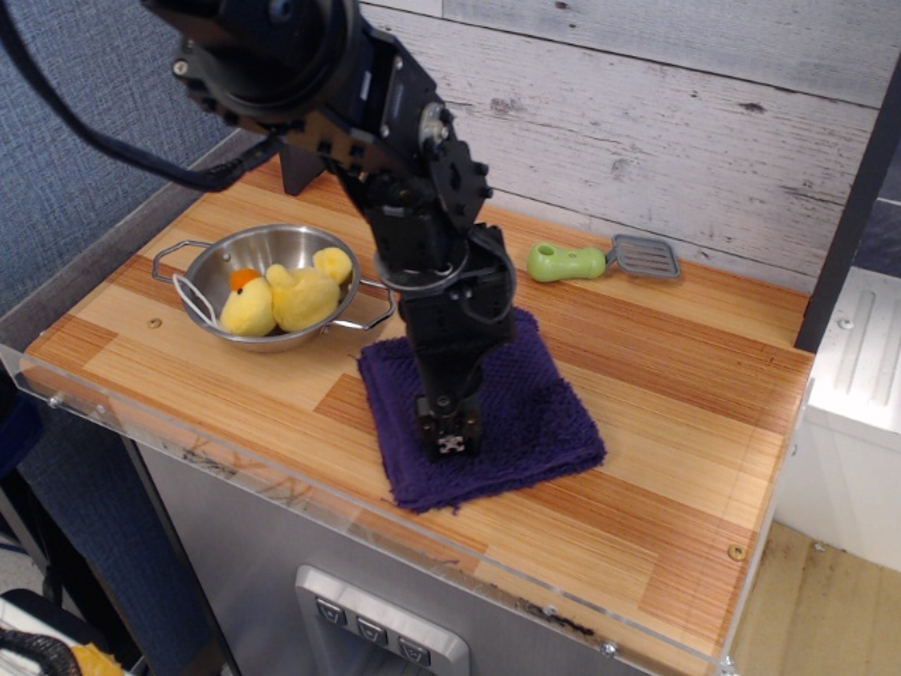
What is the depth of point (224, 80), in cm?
23.2
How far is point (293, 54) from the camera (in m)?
0.224
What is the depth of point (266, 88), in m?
0.228
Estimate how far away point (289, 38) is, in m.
0.220
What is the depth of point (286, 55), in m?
0.222
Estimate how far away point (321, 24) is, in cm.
22.5
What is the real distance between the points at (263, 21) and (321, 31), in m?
0.019
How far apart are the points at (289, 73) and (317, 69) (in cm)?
0.8
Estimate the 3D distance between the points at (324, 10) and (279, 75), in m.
0.021
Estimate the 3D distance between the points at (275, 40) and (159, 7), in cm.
2.8
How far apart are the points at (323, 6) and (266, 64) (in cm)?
2.1
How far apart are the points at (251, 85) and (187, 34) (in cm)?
2.0
